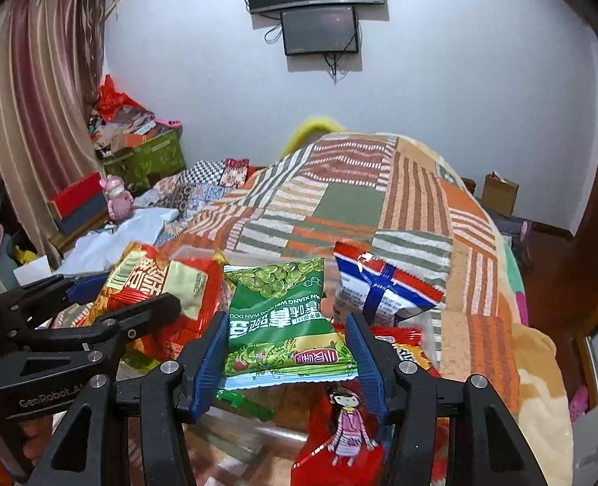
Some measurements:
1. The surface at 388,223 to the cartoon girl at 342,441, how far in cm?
Roughly 35.6 cm.
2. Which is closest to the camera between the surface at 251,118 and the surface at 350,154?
The surface at 350,154.
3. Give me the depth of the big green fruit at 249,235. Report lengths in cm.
This image doesn't seem to have a big green fruit in it.
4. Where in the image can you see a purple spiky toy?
I'd need a view that shows the purple spiky toy, and this one doesn't.
